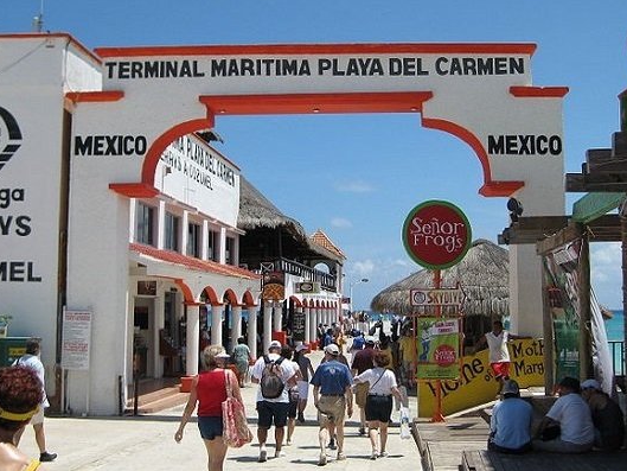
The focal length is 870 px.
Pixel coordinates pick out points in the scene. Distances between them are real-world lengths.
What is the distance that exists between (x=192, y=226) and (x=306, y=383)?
10049 mm

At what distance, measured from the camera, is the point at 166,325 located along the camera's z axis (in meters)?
23.7

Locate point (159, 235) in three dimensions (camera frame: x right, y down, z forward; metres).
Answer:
(-3.71, 0.00, 20.87)

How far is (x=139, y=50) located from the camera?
52.1ft

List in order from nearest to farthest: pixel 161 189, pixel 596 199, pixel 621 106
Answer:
pixel 621 106 → pixel 596 199 → pixel 161 189

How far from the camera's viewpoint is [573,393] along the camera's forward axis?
8251 mm

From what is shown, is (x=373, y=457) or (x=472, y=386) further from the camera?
(x=472, y=386)

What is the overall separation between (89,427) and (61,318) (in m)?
2.61

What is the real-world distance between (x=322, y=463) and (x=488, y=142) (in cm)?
701

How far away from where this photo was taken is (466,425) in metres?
11.5

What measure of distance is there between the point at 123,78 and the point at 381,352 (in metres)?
7.41

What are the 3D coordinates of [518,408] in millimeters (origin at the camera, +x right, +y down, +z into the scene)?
(1933, 1631, 8164)

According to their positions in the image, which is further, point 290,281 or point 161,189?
point 290,281

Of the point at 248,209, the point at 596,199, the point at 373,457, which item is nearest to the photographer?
the point at 596,199

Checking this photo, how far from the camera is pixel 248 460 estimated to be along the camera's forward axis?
11.3 meters

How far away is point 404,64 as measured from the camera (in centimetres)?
1564

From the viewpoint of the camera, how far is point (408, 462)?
36.7ft

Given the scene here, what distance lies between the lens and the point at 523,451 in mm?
8078

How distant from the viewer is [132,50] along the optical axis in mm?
15867

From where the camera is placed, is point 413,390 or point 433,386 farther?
point 413,390

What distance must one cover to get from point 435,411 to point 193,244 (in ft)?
44.3

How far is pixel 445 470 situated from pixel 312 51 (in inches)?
366

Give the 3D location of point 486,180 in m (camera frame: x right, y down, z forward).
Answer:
(3.07, -0.97, 15.38)
